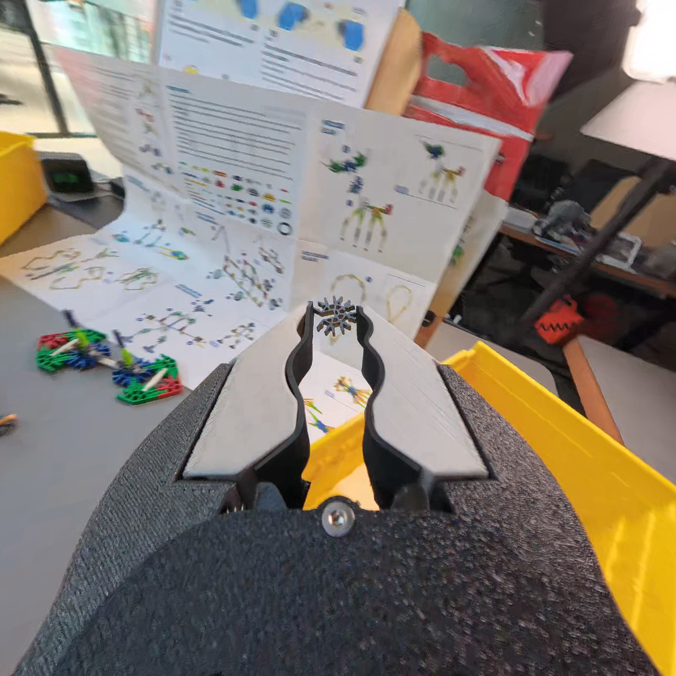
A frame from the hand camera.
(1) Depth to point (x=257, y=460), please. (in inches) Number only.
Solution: 2.6
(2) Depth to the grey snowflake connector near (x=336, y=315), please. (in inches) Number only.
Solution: 5.5
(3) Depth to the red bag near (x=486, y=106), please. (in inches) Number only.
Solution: 10.3
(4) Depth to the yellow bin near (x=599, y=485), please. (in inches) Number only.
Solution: 11.0
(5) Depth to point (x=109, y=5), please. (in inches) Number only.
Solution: 139.7
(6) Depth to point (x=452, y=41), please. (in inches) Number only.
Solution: 121.7
